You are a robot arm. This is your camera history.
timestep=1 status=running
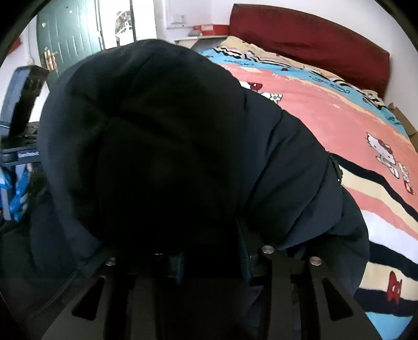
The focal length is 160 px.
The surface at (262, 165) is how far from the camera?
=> Approx. 106 millimetres
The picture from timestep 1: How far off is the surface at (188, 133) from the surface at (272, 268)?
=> Approx. 86 millimetres
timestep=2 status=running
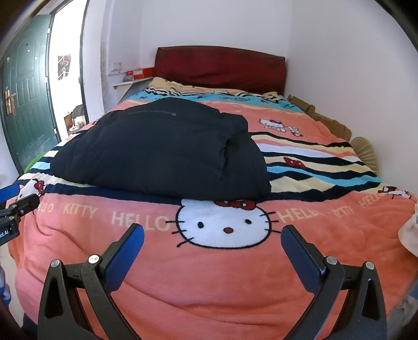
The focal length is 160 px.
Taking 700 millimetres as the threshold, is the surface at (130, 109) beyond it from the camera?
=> No
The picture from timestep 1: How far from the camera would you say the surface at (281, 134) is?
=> Approx. 110 millimetres
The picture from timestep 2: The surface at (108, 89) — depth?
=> Approx. 1148 millimetres
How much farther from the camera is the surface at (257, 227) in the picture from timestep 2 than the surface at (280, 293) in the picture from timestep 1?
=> 183 millimetres
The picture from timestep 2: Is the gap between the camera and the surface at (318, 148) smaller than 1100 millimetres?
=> Yes
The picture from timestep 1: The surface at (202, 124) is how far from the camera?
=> Approx. 96 millimetres
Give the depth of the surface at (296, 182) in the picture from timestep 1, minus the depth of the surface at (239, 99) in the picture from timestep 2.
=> -1127 millimetres
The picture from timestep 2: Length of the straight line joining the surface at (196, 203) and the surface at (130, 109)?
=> Approx. 279 millimetres
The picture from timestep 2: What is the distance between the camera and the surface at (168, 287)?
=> Approx. 157 millimetres
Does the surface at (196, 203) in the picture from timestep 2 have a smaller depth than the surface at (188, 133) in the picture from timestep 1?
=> No
